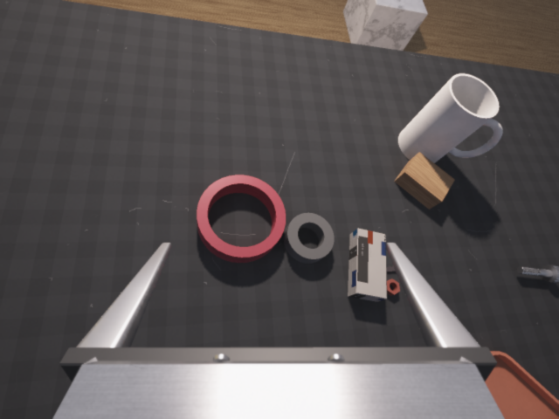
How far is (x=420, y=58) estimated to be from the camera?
574mm

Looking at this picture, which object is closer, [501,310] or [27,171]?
[27,171]

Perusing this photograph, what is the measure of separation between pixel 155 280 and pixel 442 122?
0.40 metres

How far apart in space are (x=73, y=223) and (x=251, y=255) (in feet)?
0.61

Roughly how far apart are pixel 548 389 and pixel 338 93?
18.47 inches

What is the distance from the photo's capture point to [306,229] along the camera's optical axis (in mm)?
384

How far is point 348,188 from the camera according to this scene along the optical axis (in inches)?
16.62

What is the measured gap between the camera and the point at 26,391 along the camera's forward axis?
0.26m

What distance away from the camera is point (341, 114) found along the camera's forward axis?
0.47 metres

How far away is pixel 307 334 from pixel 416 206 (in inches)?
9.22

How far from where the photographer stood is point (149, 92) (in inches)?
16.19

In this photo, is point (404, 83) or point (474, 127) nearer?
point (474, 127)

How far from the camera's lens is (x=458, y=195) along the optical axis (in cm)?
46.2

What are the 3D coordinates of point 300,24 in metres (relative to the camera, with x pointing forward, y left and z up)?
(1.763, -0.115, 1.040)

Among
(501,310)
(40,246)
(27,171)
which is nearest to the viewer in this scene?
(40,246)

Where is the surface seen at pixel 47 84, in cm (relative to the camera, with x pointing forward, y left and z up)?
(38.2, 28.1, 15.2)

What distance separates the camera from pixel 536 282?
43.2cm

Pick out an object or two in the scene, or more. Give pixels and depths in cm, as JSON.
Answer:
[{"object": "bolt", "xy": [545, 273], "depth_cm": 42.1}, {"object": "block", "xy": [424, 181], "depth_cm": 42.4}, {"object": "nut", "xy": [394, 285], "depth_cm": 37.7}, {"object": "mug", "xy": [452, 120], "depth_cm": 38.9}, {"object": "box", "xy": [367, 265], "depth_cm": 35.7}]
